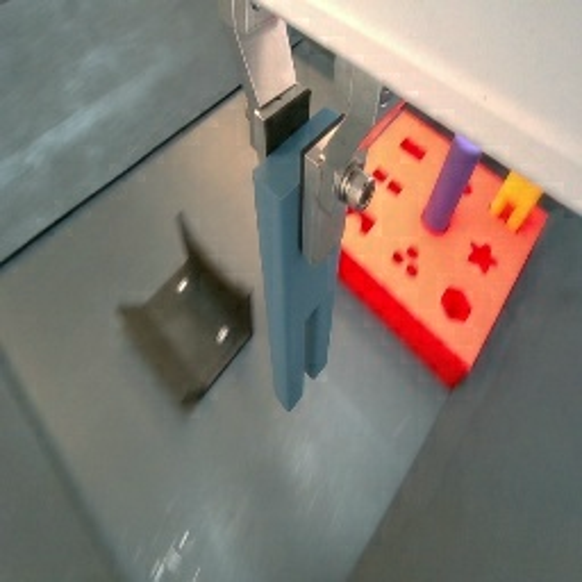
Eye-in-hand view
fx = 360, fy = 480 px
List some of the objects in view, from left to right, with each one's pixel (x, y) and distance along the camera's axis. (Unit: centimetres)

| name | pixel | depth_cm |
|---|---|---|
| dark metal bracket | [198, 321] | 43.6 |
| red shape sorting board | [444, 296] | 42.7 |
| purple cylinder peg | [464, 155] | 37.4 |
| yellow forked peg | [517, 196] | 43.7 |

